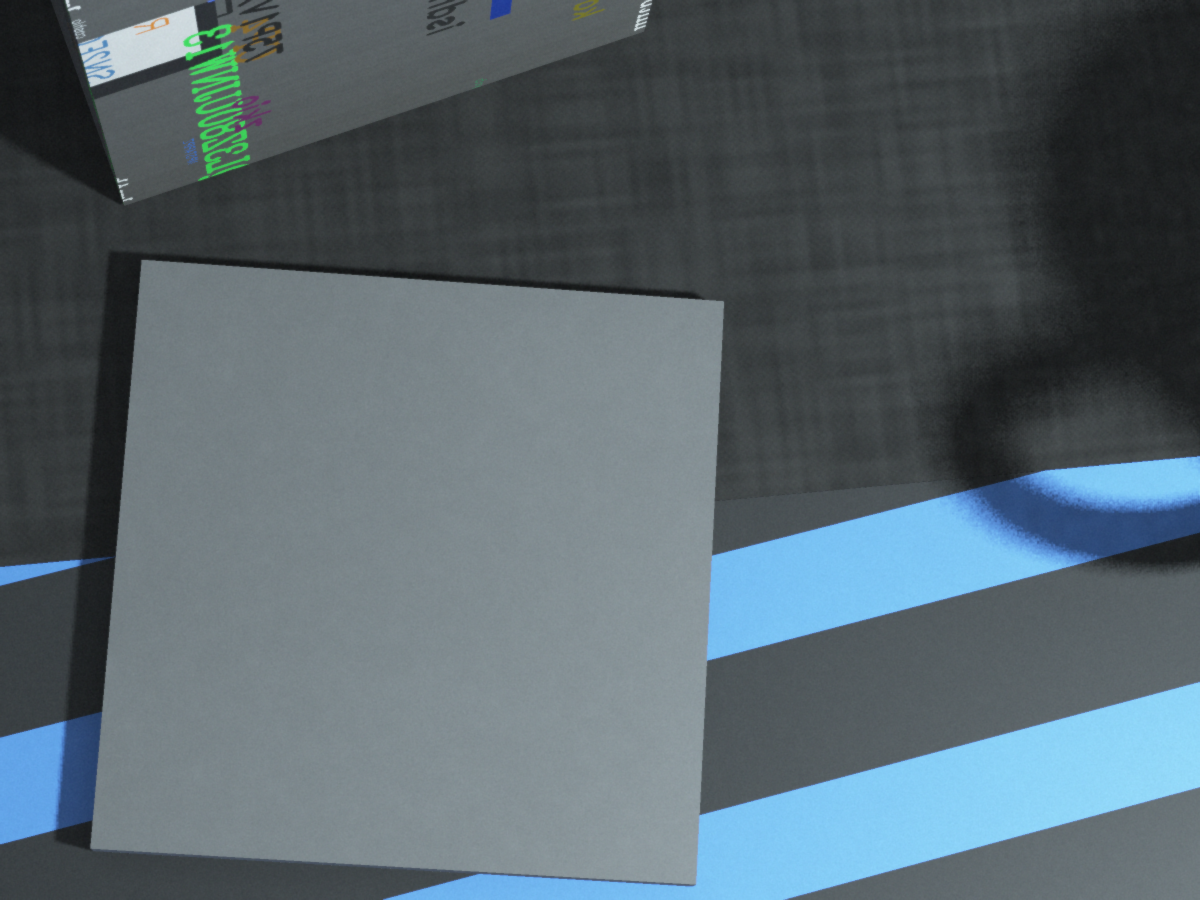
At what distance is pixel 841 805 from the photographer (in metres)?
0.51

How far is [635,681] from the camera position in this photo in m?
0.50

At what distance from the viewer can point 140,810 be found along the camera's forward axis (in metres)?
0.49

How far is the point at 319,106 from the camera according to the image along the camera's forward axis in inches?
19.79

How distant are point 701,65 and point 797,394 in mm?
60

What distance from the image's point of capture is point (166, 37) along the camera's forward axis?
0.45 m

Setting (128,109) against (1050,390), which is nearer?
(128,109)

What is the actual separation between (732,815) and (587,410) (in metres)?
0.07

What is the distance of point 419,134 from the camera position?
20.60 inches

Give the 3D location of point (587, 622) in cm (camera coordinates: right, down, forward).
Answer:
(-0.2, 2.8, 50.3)

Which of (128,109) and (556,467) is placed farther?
(556,467)

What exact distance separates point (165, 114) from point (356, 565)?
8.1cm

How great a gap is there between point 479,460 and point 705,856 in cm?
7.5

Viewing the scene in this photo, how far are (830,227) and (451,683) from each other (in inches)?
4.07

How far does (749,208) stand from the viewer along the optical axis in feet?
1.72

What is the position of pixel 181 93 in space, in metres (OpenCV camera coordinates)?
(-0.065, -0.055, 0.471)

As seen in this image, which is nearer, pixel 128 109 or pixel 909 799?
pixel 128 109

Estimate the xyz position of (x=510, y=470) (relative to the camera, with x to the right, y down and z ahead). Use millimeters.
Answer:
(-15, 3, 507)

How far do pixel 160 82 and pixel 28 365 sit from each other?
0.07 meters

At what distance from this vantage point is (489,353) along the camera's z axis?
51.1 cm

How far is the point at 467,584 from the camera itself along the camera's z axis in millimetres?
503
